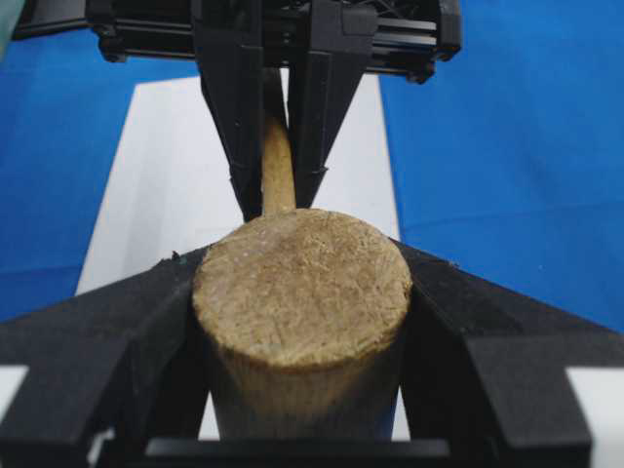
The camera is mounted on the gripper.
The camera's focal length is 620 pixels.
**Question:** what depth is point (x=524, y=97) at
**Answer:** 0.488 meters

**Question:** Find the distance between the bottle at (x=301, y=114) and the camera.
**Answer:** I can't tell, because I don't see any bottle.

**Question:** Looking at this photo, what's the depth of point (x=384, y=133)?
**Answer:** 0.484 meters

**Question:** Is a hammer in the frame? Yes or no?
**Answer:** yes

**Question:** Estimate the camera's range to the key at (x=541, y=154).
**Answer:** No key in view, so I can't say.

